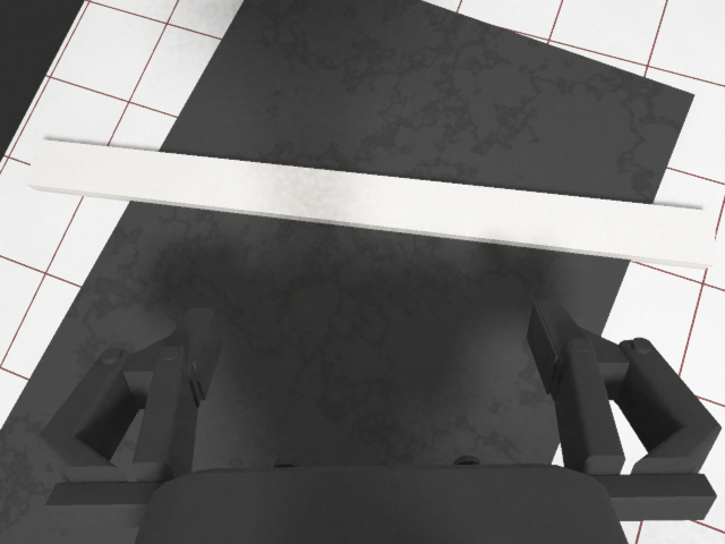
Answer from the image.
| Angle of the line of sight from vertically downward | 13° |
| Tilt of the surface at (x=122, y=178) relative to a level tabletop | 0° |
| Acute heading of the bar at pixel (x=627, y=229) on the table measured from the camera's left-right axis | 8° |
